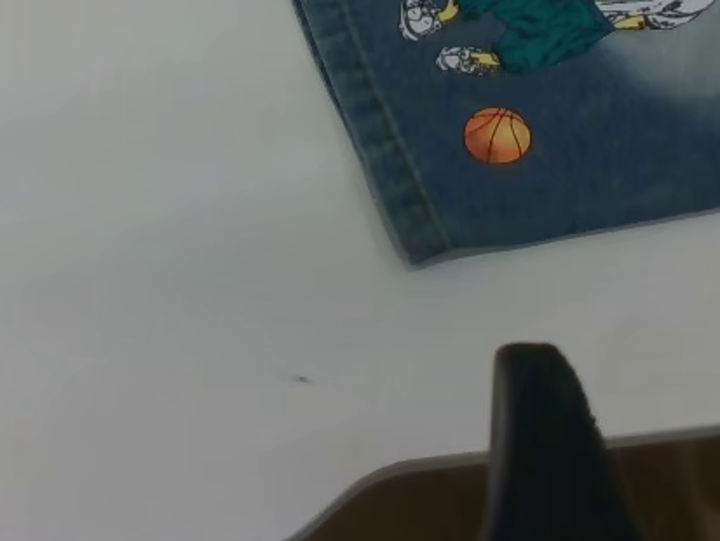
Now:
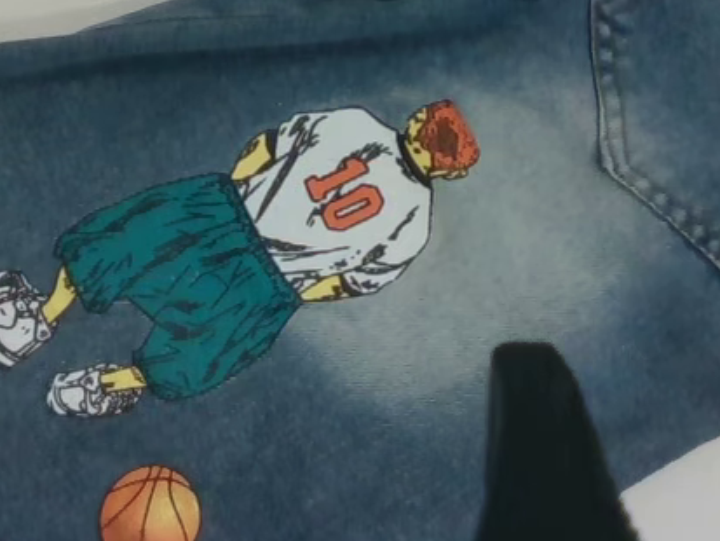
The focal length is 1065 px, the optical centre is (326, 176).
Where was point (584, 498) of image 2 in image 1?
on the gripper
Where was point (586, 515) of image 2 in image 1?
on the gripper
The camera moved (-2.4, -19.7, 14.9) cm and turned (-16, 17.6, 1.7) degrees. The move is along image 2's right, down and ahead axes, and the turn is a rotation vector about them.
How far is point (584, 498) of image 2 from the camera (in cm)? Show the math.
Same point in image 1: it moves with the camera, so can't triangulate
Depth ≈ 9.3 cm
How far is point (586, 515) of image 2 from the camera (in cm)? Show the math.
Same point in image 1: it moves with the camera, so can't triangulate
Depth ≈ 9.0 cm
